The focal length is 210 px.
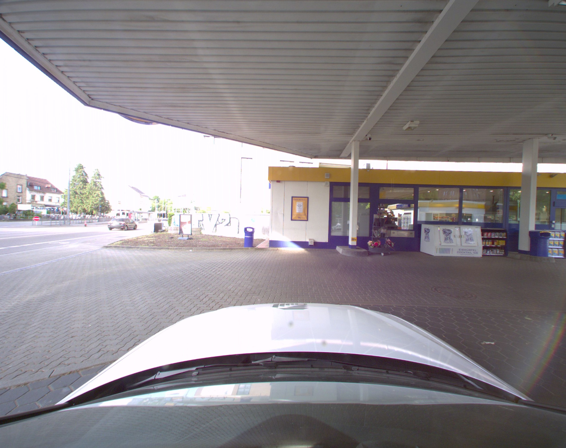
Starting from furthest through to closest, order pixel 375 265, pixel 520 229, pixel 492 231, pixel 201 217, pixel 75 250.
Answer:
1. pixel 201 217
2. pixel 75 250
3. pixel 492 231
4. pixel 520 229
5. pixel 375 265

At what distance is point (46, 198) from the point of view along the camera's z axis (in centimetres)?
6701

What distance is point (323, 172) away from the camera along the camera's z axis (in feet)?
30.3

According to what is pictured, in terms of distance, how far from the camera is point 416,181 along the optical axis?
9.09m

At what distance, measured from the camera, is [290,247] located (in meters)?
9.36

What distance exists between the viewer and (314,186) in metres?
9.34

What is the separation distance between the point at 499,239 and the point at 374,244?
5.40 metres

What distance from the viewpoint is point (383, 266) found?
656cm

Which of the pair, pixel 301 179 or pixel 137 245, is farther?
pixel 137 245

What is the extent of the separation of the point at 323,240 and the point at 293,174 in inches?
125

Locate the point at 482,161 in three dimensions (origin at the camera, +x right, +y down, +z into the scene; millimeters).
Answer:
(9725, -3010, 10546)

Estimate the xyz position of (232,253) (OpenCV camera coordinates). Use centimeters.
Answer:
(-224, 124, 864)

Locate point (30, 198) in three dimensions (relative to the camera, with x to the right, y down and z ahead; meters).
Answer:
(-76.00, -7.10, 62.68)

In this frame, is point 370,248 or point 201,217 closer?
point 370,248

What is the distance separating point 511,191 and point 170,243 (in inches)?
670

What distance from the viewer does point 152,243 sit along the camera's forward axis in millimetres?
11198

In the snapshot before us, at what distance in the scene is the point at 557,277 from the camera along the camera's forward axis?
585 centimetres

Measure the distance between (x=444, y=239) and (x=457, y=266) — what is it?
71.2 inches

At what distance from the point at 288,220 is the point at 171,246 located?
19.2ft

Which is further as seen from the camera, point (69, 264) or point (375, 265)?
point (69, 264)

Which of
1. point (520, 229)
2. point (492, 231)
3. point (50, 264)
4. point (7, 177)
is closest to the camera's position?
point (50, 264)

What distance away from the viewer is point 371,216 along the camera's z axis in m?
9.27

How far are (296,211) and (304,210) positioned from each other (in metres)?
0.36
